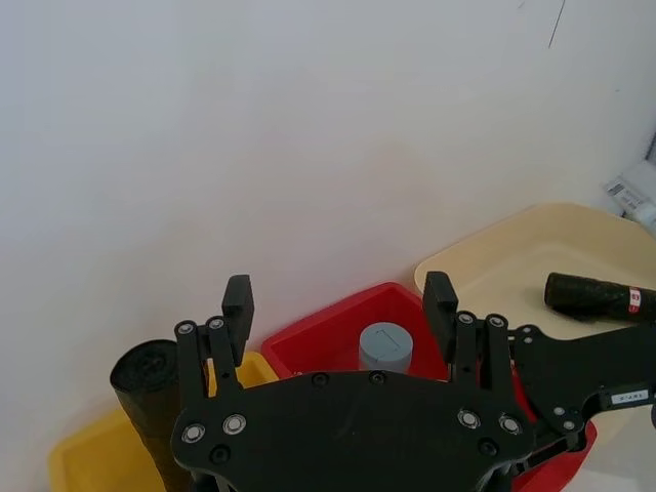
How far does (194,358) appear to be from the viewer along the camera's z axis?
0.140 meters

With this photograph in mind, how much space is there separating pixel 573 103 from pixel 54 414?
26.74 inches

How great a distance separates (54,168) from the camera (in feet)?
0.833

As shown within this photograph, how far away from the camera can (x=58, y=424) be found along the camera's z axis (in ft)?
1.069

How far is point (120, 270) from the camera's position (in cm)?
30.3

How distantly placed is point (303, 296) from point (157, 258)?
0.512 feet

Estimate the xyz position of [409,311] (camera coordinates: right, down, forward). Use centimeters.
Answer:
(8.8, 7.9, 44.9)

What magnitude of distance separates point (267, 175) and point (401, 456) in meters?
0.276

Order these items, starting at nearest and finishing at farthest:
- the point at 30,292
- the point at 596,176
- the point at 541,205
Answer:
the point at 30,292
the point at 541,205
the point at 596,176

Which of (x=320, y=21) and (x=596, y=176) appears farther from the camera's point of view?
(x=596, y=176)

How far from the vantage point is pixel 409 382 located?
0.111 meters

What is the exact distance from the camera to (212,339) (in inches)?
5.79

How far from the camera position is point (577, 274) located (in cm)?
56.0

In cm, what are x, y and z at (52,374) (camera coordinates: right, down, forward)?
(-21.2, 10.3, 30.6)

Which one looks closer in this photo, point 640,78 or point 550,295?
point 550,295

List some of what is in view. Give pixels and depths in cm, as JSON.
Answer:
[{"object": "cream tub", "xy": [513, 247], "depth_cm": 57.9}, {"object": "garbage bag", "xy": [589, 295], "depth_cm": 47.7}]

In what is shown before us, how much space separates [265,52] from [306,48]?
3.4 cm

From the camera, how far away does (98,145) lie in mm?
262
